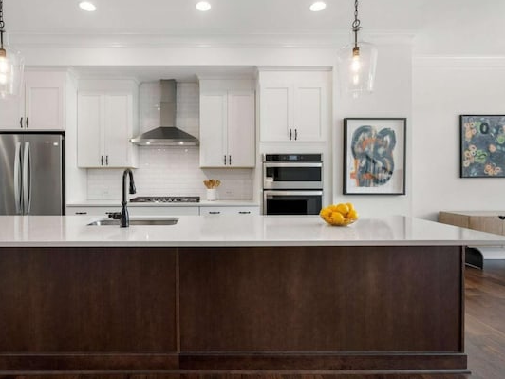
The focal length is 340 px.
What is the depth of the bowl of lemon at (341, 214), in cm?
218.2
